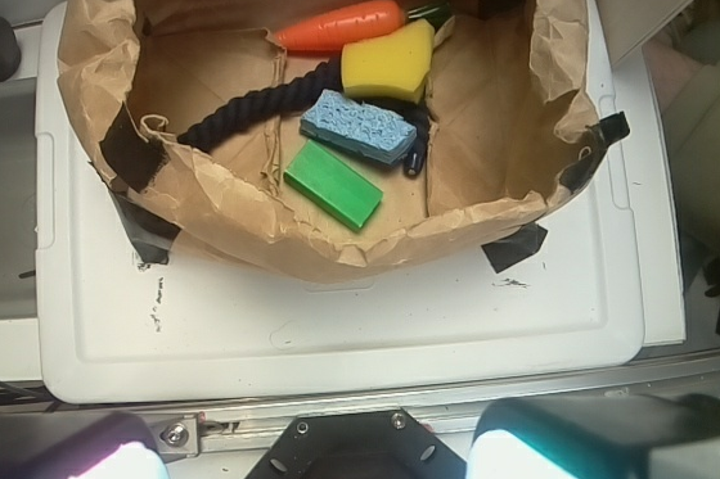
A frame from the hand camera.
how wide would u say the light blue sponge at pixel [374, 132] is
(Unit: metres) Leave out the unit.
0.031

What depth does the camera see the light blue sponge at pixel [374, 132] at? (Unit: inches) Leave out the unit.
10.3

